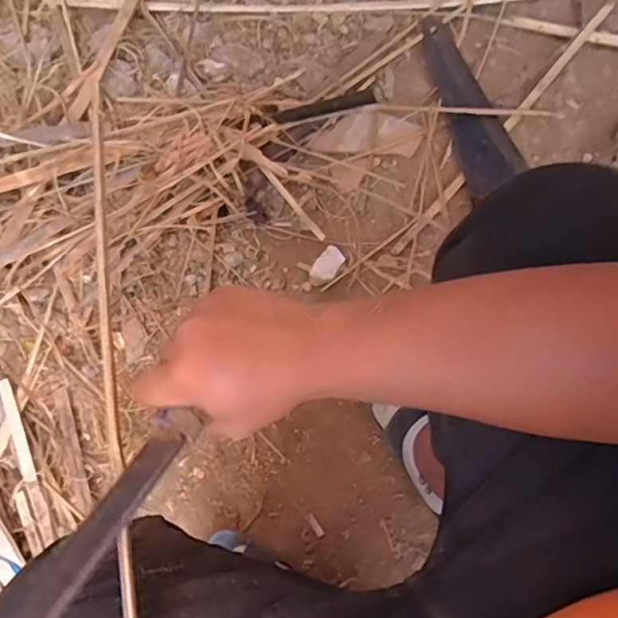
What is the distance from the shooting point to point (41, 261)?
824mm

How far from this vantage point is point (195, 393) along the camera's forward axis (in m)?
0.335

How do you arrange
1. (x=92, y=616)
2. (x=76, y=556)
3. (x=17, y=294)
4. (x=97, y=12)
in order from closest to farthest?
(x=76, y=556) < (x=92, y=616) < (x=17, y=294) < (x=97, y=12)

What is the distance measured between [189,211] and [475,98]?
49.5 centimetres

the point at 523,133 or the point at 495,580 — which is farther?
the point at 523,133

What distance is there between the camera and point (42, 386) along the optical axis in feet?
2.544

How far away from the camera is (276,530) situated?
2.346 feet

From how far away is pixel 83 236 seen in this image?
2.688 feet

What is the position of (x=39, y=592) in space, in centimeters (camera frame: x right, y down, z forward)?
(-14.4, 15.1, 29.0)

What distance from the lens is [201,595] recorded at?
1.192 ft

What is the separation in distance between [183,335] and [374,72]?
0.750m

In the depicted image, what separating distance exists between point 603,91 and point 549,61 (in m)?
0.106

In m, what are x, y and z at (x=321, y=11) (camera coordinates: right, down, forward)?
(0.022, -0.524, 0.958)

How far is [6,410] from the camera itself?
0.749 m

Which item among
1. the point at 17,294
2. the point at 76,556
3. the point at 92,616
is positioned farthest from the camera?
the point at 17,294

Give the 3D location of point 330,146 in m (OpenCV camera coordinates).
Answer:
(0.034, -0.264, 0.882)

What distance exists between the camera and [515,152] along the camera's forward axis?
2.796 feet

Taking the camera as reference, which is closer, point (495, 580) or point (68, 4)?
point (495, 580)

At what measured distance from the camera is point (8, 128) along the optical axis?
86.9 centimetres

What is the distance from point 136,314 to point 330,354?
557 millimetres

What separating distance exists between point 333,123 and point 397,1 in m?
0.299

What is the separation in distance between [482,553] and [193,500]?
0.476m

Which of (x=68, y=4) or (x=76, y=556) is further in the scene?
(x=68, y=4)
